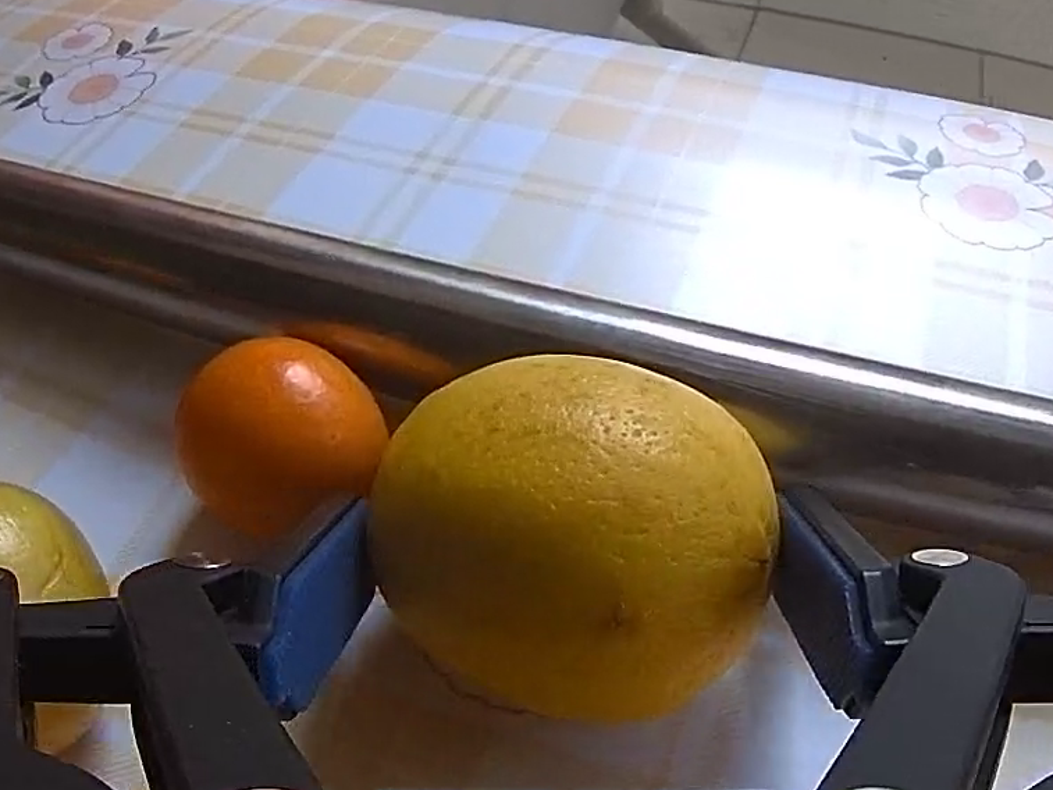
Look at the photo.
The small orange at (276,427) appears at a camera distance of 0.166 metres.
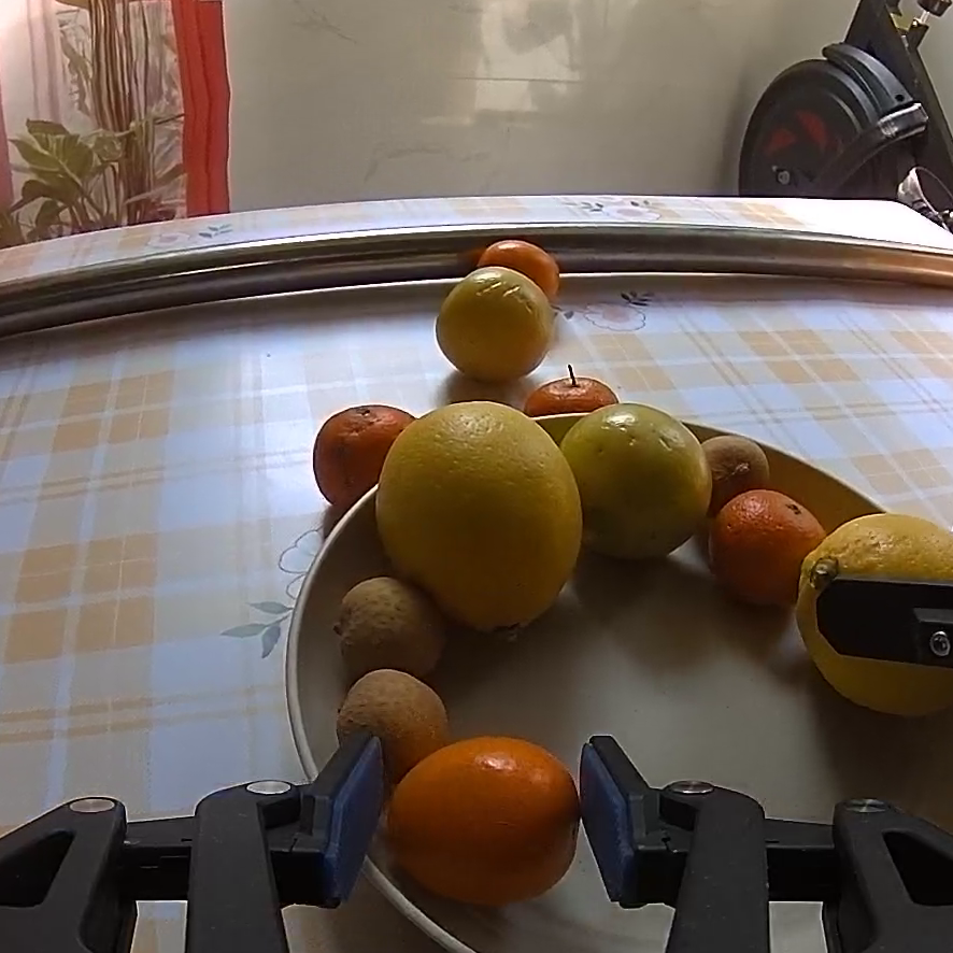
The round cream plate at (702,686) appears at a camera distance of 0.216 metres.
